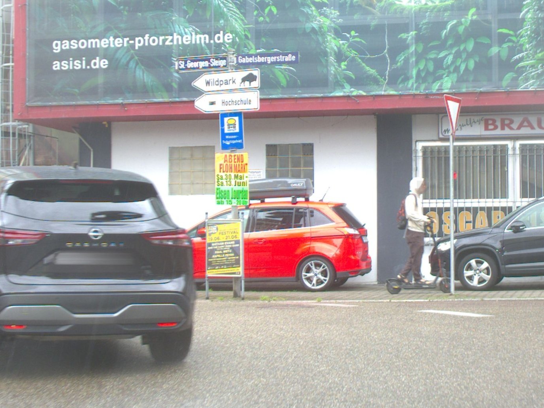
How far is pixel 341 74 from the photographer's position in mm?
25627

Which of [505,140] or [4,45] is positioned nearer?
[505,140]

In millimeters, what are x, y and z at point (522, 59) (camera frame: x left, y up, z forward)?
(-4579, 2627, 24823)

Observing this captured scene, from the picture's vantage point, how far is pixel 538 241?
76.0 feet

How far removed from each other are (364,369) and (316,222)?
11.9 meters

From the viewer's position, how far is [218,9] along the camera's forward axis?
26227mm

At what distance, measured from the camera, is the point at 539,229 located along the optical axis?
23121 mm

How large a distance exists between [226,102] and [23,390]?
13384mm

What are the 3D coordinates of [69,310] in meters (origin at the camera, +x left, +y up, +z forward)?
(1.43, -0.75, 9.62)

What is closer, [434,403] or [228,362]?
[434,403]

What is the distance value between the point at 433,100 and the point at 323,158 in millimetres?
2752

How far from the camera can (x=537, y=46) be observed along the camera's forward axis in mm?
24763

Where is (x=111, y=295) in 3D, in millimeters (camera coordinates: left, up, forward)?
(1150, -649, 9711)

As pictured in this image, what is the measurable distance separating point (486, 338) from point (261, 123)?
14.8 m

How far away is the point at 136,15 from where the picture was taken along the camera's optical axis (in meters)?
26.6

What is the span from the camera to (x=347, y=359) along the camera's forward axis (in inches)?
444

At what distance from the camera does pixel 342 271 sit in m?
24.4

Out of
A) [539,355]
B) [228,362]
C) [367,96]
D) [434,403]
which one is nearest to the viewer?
[434,403]

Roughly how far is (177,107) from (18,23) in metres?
8.56

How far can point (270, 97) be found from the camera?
2216 cm

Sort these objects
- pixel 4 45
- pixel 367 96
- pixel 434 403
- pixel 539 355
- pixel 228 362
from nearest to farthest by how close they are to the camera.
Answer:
pixel 434 403 < pixel 228 362 < pixel 539 355 < pixel 367 96 < pixel 4 45

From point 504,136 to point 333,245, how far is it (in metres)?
4.14

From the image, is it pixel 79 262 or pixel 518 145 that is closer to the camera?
pixel 79 262
